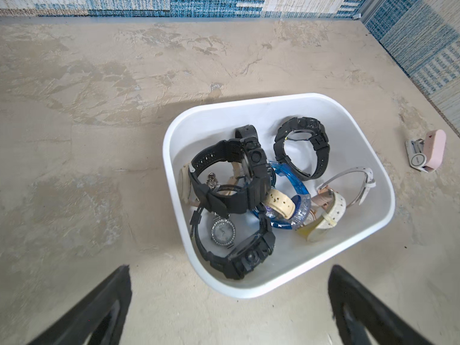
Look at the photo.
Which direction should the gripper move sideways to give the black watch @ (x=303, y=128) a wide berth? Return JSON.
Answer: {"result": "left"}
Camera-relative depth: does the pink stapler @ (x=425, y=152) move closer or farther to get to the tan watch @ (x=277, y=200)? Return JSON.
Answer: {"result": "closer"}
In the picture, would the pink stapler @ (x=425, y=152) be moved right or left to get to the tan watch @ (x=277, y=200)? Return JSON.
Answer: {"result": "left"}
